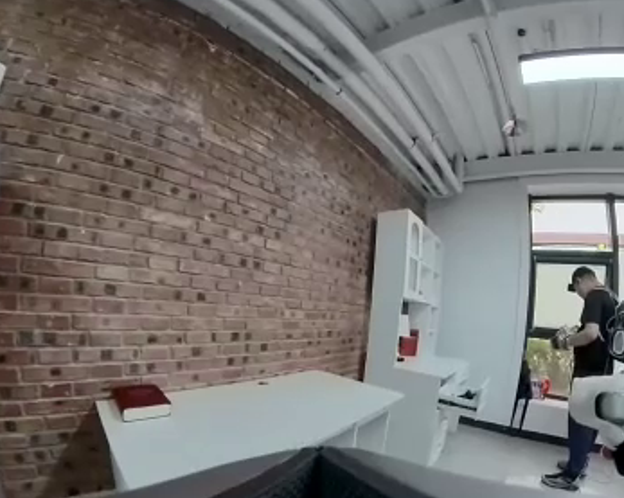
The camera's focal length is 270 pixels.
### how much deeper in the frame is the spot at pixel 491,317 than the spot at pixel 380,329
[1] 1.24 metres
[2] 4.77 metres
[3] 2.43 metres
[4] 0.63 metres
[4] 0.63 metres

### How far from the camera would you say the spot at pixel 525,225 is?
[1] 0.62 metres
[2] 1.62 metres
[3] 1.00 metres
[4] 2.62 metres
[4] 2.62 metres

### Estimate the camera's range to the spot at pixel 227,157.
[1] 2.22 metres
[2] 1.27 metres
[2] 1.27 metres

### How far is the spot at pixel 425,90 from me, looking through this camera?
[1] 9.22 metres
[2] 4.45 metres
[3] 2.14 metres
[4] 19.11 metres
[3] 2.14 metres

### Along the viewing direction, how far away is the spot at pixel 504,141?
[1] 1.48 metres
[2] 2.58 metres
[2] 2.58 metres

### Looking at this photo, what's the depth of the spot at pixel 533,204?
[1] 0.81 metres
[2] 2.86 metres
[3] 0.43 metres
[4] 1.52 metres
[2] 2.86 metres

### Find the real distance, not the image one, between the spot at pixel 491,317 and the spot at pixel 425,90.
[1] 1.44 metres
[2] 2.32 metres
[2] 2.32 metres

